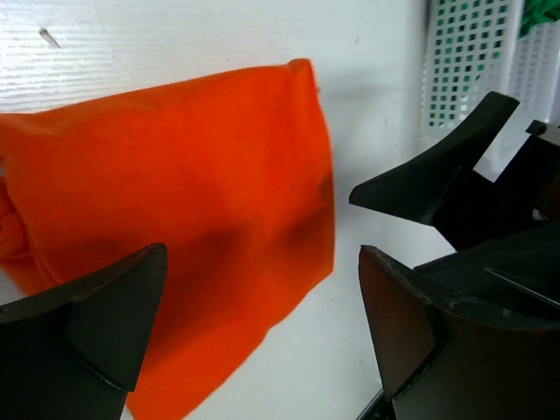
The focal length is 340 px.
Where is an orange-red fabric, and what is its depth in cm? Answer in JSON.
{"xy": [208, 166], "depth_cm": 21.8}
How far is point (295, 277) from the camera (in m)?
0.293
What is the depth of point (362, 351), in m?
0.488
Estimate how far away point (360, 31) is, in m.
0.335
